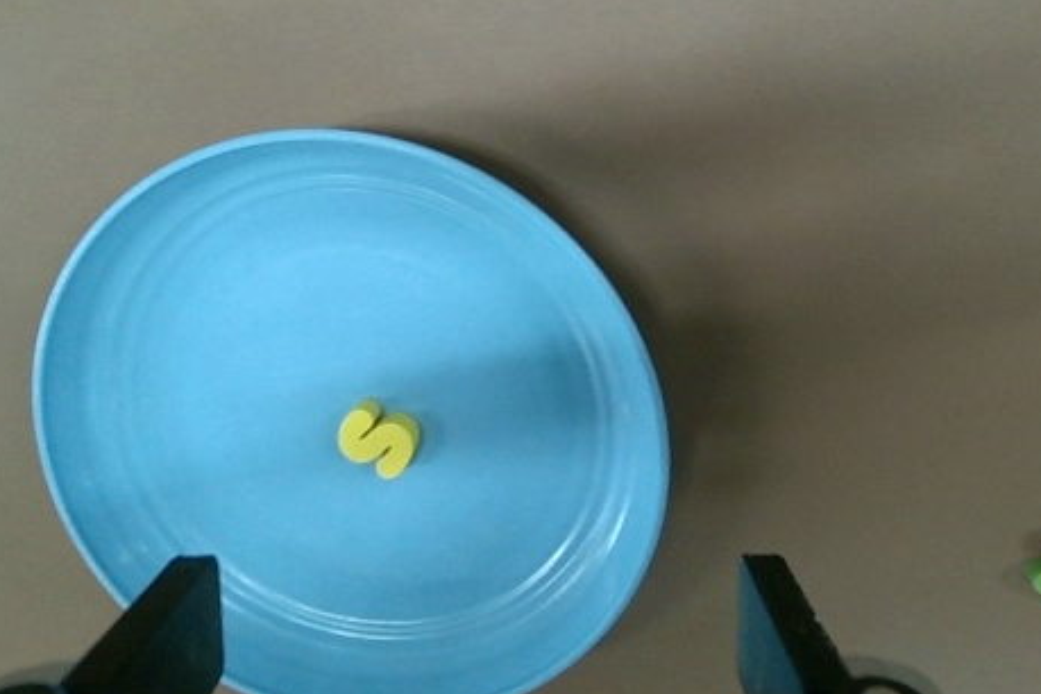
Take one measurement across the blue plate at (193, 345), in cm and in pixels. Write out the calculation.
True span ≈ 19.6 cm
Edges: (91, 229), (615, 620)
Span in the image = √((615 - 91)² + (620 - 229)²) = 654 px
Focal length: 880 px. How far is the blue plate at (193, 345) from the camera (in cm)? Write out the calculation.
Depth = focal length × true span / span in the image = 880 × 19.6 / 654 = 26.4 cm
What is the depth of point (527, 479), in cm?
28.0
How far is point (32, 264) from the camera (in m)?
0.290
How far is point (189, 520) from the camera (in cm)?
29.7
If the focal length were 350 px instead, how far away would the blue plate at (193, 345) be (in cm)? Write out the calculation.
Depth = focal length × true span / span in the image = 350 × 19.6 / 654 = 10.5 cm
